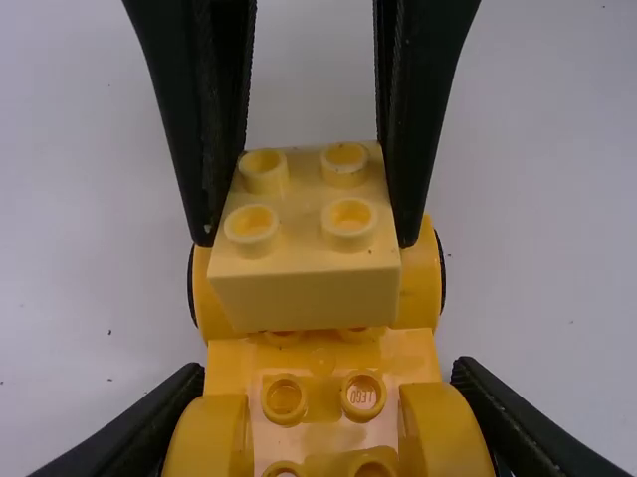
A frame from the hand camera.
(1) Camera-wise, pixel <462, 271> or pixel <372, 403>, which is closer? Return JSON.
Solution: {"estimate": "pixel <372, 403>"}
(2) Which is farther out, pixel <363, 124> or the pale yellow two-by-two brick at <306, 296>? Return JSON.
Solution: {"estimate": "pixel <363, 124>"}
(3) Depth to pixel <374, 296>, please. I need it in inches. Return JSON.
Solution: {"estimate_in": 2.7}
(4) What depth would a depth sensor at the camera report for pixel <196, 418>? I need it in inches. Return JSON.
Solution: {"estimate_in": 2.7}
